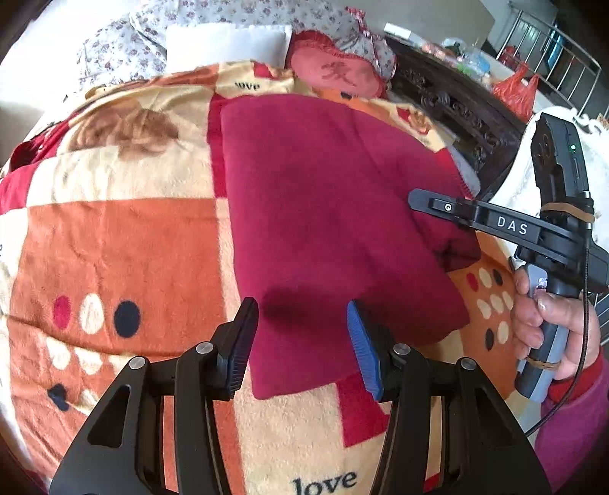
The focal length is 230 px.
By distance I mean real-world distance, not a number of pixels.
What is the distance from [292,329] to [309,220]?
0.232 ft

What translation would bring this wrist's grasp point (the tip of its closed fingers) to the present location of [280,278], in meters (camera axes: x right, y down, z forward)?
(-0.012, -0.017, 0.007)

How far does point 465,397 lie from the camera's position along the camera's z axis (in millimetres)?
49

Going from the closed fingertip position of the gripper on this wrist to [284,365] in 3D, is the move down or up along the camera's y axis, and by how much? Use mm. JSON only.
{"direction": "down", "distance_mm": 36}

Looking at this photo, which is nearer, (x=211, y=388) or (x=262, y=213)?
(x=211, y=388)

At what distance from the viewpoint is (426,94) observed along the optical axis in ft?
2.81

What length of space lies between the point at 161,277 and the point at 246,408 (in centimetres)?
12.7

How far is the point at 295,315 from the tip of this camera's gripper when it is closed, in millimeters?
6

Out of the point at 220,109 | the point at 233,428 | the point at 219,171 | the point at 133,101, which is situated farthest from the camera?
the point at 220,109

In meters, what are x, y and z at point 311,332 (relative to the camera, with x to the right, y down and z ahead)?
(0.006, 0.050, 0.133)

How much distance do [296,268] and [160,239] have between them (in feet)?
0.44

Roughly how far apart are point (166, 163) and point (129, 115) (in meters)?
0.16

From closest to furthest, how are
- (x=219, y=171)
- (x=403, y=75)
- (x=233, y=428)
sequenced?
(x=233, y=428) < (x=219, y=171) < (x=403, y=75)

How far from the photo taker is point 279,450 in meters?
0.13

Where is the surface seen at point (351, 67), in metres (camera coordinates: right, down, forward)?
(0.180, -0.648, 0.640)

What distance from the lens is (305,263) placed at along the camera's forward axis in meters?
0.14

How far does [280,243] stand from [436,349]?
0.20 m

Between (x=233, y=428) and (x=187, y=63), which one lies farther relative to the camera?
(x=187, y=63)

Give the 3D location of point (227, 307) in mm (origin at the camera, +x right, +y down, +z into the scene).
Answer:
(-59, 46, 177)

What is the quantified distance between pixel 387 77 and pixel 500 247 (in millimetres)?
903

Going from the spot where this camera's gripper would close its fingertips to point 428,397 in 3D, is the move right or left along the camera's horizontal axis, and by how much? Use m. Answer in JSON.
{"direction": "right", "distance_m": 0.037}

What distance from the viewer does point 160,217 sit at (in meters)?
0.19

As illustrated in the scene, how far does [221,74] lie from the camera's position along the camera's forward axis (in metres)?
0.35

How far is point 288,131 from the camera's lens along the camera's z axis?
7.08 inches

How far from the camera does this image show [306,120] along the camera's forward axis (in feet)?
0.61

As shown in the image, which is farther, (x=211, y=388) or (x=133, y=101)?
(x=133, y=101)

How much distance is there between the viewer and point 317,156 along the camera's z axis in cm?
17.4
